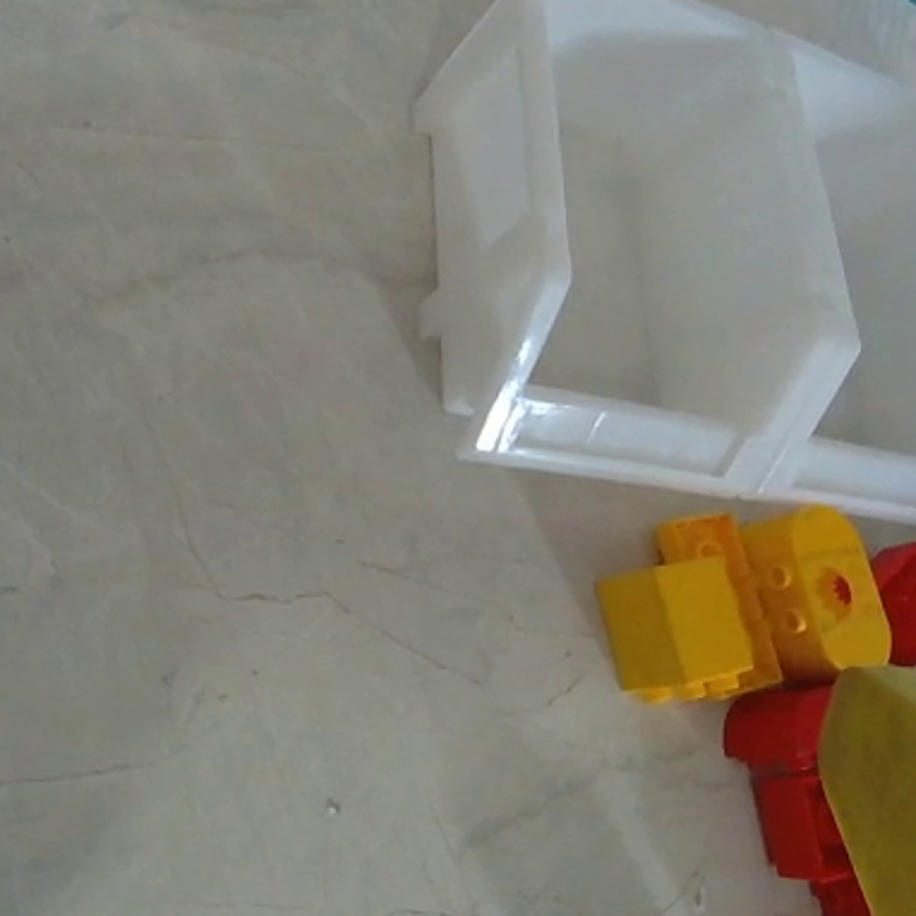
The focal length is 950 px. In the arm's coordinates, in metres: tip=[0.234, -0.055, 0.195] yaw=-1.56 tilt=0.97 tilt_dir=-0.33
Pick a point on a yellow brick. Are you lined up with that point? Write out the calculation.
Yellow brick: pixel (672, 615)
Spot straight below the gripper: (33, 773)
Offset right in the image ≈ 0.192 m
Offset up in the image ≈ 0.048 m
Image right, in the arm's axes = (cos(yaw), sin(yaw)) = (cos(-1.56), sin(-1.56)) = (0.011, -1.000)
Image up, in the arm's axes = (-sin(yaw), cos(yaw)) = (1.000, 0.011)
Move = offset right · image right + offset up · image up = 0.192 · (0.011, -1.000) + 0.048 · (1.000, 0.011) = (0.050, -0.191) m
Goal = tip + move = (0.234, -0.055) + (0.050, -0.191) = (0.284, -0.246) m
Distance to move = √(0.050² + (-0.191)²) = 0.197 m
Lined up (within 0.02 m)? 0.197 ≥ 0.02, so no
